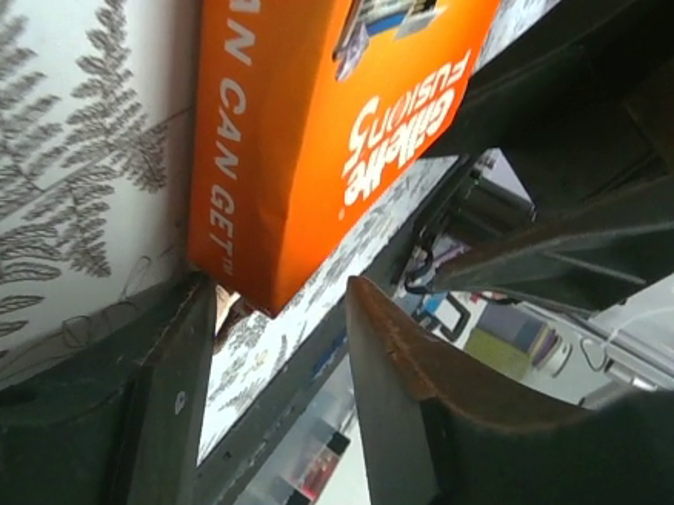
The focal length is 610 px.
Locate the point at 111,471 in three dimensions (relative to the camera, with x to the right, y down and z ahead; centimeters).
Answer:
(-2.5, 2.4, 6.6)

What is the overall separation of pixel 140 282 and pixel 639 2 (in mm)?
182

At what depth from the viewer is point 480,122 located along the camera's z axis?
0.744 feet

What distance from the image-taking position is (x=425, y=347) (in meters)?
0.097

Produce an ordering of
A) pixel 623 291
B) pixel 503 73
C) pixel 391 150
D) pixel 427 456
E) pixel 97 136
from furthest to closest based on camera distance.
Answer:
pixel 623 291 > pixel 503 73 > pixel 391 150 > pixel 97 136 > pixel 427 456

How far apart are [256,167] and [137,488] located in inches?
2.08

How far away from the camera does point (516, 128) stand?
249mm

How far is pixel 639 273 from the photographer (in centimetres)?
21.7

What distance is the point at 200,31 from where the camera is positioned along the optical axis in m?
0.095

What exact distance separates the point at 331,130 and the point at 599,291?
167 millimetres

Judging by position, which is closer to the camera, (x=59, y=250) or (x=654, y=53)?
(x=59, y=250)

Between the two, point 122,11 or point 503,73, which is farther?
point 503,73

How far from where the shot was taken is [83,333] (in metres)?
0.114

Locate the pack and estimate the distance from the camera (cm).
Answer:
[342, 54], 8.8 cm

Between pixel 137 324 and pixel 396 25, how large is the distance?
0.223ft

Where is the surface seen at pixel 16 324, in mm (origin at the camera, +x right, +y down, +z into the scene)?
(-52, 12, 93)

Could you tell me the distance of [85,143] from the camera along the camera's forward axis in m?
0.085

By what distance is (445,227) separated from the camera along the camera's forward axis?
0.518 meters
